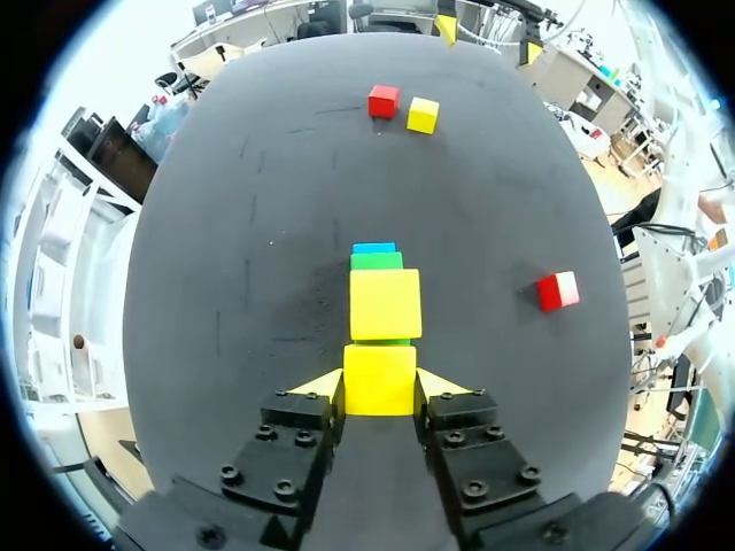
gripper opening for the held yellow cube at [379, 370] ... 31 mm.
